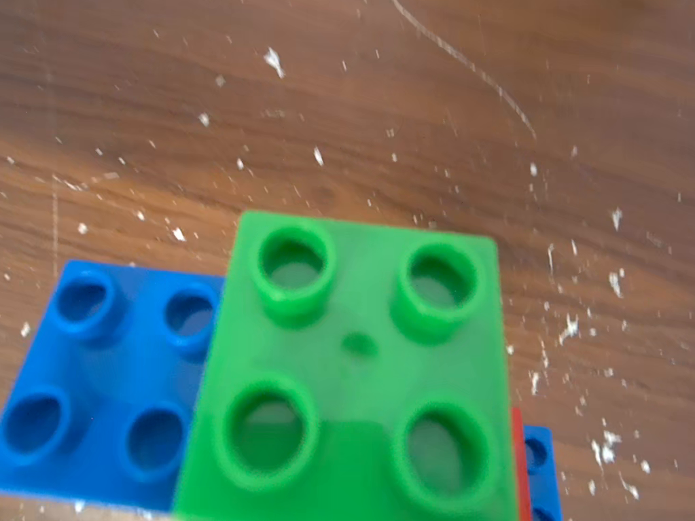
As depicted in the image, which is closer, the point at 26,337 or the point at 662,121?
the point at 26,337

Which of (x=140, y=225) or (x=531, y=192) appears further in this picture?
(x=531, y=192)

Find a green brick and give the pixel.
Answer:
[357,380]

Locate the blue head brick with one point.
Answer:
(102, 383)

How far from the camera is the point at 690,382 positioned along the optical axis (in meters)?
0.29

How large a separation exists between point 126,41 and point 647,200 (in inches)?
12.90

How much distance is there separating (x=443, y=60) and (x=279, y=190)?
12.5cm

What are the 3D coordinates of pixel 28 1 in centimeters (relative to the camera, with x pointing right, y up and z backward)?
(-19.5, 14.8, -25.6)

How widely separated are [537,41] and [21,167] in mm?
320

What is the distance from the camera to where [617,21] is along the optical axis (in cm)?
28.7

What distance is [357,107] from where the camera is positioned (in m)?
0.27

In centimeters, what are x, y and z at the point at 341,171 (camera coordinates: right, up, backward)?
(-0.4, 5.0, -27.1)

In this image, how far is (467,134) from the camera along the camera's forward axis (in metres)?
0.28

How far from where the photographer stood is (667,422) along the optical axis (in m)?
0.29

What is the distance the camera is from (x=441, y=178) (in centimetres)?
27.7

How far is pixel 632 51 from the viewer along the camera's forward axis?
0.944 feet

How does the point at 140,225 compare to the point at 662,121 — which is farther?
the point at 662,121

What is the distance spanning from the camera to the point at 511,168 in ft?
0.92

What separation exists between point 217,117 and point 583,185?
0.733 feet
